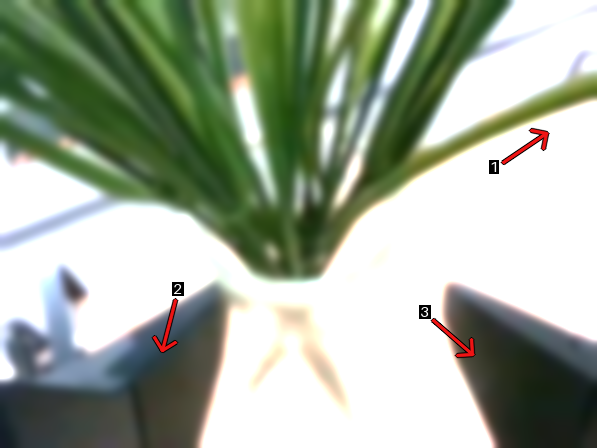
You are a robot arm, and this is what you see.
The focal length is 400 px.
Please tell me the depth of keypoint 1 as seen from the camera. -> Roughly 34.0 centimeters
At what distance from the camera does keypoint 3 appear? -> Roughly 9.0 centimeters
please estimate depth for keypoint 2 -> Roughly 6.7 centimeters
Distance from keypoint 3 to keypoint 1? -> Roughly 32.2 centimeters
